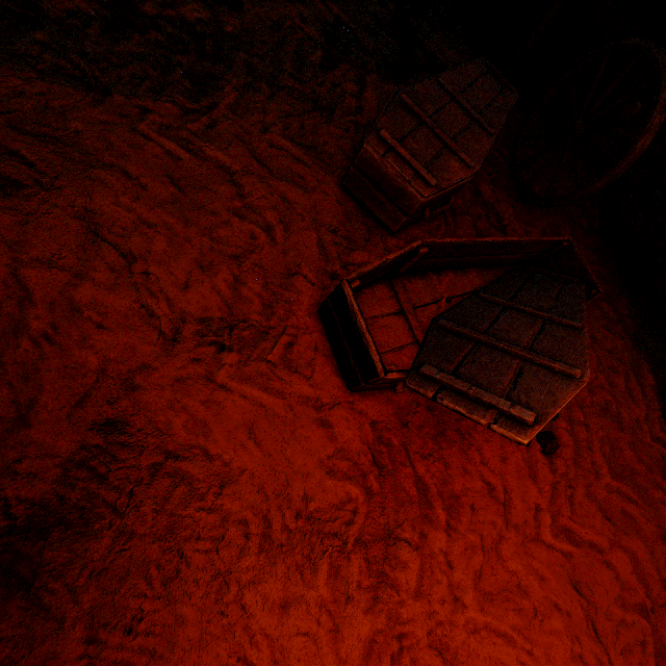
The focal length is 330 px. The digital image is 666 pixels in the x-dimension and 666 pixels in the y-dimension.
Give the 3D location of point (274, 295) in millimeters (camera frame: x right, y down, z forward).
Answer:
(-309, -200, 1752)

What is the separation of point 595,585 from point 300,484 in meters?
1.88

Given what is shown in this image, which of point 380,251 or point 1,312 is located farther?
point 380,251

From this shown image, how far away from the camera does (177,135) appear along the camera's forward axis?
1854mm

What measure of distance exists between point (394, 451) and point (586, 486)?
4.76 ft

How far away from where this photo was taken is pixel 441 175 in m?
2.01

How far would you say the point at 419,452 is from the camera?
1755 millimetres

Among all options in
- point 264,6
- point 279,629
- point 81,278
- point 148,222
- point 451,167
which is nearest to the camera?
point 279,629

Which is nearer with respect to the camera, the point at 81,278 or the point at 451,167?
the point at 81,278

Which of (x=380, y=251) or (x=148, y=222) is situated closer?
(x=148, y=222)

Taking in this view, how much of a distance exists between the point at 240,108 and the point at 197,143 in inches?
18.5

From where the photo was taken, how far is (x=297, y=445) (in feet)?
5.00

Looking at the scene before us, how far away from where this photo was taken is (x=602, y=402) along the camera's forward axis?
8.20 feet

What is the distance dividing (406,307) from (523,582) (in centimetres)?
157

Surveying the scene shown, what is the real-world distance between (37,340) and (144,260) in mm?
513

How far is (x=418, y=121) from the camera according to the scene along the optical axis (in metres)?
2.12

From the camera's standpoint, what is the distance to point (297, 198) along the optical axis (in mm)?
2014

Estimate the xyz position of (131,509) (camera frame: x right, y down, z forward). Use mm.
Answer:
(-728, 637, 1203)

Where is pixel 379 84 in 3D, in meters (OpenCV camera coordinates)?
(0.38, -2.01, 2.70)

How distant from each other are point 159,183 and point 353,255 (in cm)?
110

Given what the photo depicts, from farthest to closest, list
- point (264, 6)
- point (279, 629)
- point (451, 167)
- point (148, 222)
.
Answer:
point (264, 6) > point (451, 167) > point (148, 222) > point (279, 629)

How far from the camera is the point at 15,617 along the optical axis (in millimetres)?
1024

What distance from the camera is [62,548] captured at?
1105 millimetres
